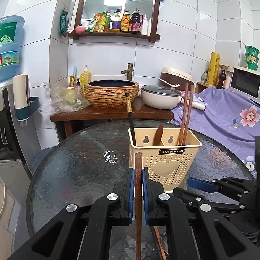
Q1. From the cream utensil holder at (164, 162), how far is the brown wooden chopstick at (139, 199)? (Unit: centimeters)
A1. 14.7 cm

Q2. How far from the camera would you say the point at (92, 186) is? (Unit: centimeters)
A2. 32.1 cm

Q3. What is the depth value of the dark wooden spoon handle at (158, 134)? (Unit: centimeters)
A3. 27.8 cm

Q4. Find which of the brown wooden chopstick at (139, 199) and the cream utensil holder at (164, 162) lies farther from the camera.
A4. the cream utensil holder

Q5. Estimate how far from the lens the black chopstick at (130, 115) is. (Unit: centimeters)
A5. 26.7 cm

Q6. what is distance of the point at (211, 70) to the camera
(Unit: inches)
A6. 40.8 in

